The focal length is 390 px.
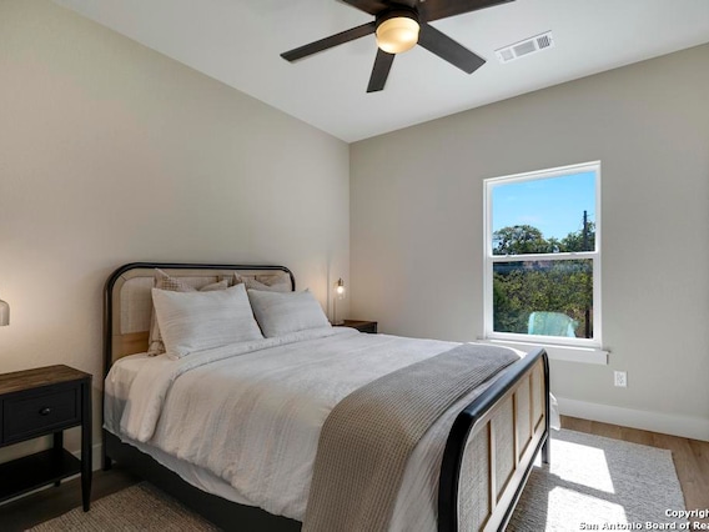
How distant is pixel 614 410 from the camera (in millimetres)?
3178

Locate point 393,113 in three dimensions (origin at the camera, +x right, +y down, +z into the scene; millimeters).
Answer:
(393, -1537, 3942)

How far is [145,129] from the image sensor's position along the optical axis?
2770 millimetres

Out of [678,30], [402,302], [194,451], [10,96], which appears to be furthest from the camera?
[402,302]

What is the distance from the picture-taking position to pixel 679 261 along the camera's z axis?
2.94 m

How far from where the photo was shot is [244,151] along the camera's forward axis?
349 centimetres

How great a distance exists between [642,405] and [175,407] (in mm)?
3338

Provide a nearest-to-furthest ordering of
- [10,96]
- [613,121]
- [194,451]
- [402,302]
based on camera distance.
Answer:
[194,451]
[10,96]
[613,121]
[402,302]

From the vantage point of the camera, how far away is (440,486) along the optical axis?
1.20 meters

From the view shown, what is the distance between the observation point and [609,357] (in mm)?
3185

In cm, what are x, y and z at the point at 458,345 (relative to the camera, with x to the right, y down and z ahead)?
(70, 54, 266)

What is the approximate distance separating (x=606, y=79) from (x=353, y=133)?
94.8 inches

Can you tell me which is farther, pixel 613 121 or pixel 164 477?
pixel 613 121

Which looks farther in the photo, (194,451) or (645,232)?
(645,232)

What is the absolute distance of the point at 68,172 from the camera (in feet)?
7.79

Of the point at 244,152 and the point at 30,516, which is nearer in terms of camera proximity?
the point at 30,516

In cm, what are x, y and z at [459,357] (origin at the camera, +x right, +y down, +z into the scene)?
(60, 52, 223)

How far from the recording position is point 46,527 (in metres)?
1.87

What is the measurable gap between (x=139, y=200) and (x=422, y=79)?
2.41 meters

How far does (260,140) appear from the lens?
364 centimetres

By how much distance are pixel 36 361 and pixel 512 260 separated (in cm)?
372

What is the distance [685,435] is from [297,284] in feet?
11.1

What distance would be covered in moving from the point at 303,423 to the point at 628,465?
2273 millimetres
